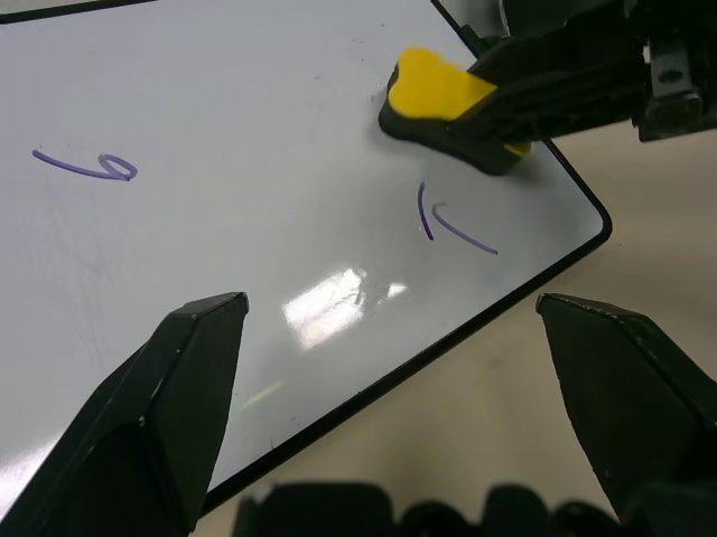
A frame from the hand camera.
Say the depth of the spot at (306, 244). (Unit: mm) 167 mm.
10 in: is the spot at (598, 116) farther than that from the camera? Nope.
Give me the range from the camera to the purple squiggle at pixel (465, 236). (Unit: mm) 187 mm.
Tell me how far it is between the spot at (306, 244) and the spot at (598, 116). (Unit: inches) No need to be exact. 4 in.
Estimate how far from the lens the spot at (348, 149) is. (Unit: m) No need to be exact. 0.19 m.
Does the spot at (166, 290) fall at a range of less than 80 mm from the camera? Nope.
